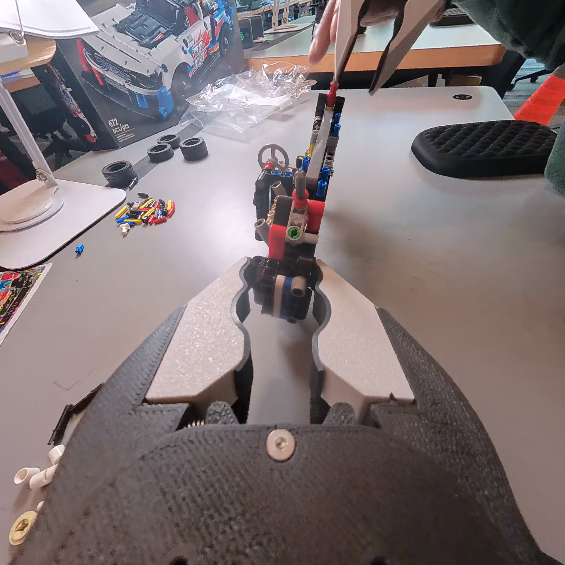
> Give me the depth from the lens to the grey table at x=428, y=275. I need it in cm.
around 21.4 cm
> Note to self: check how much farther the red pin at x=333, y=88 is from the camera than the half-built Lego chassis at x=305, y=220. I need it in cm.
around 7.0 cm
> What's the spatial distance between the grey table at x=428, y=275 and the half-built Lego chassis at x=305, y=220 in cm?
around 15.5 cm
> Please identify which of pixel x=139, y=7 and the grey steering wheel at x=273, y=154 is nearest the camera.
the grey steering wheel at x=273, y=154
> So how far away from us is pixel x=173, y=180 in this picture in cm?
around 36.9 cm
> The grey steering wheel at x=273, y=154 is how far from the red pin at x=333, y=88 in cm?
around 7.6 cm
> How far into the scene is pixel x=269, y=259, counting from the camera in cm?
around 12.8 cm
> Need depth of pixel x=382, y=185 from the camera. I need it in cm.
around 31.1 cm
